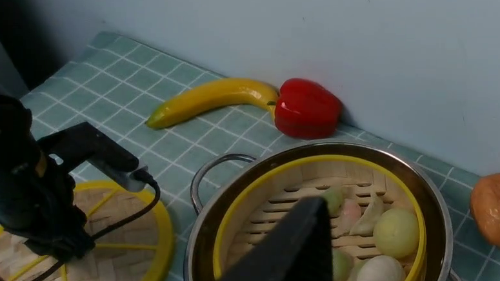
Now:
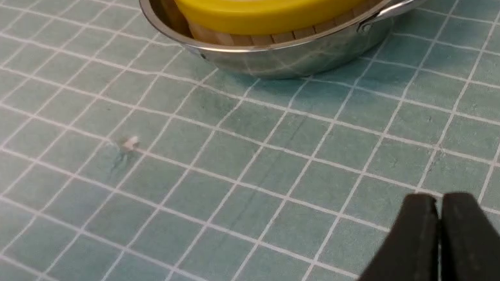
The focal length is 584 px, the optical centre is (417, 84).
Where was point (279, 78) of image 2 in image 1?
out of view
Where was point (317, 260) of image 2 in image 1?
out of view
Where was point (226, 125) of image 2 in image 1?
out of view
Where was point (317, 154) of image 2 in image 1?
out of view
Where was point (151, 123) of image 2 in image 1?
out of view
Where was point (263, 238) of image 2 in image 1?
out of view
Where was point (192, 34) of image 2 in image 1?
out of view
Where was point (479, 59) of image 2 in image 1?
out of view
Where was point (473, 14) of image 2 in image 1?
out of view
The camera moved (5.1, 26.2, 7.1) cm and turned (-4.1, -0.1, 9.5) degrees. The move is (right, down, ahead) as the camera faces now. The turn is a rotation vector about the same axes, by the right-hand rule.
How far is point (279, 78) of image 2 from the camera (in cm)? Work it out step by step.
Match in image 1: out of view, so can't triangulate
Depth by eye: about 54.0 cm
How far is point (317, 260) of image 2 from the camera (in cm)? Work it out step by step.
Match in image 1: out of view, so can't triangulate
Depth by eye: about 42.5 cm
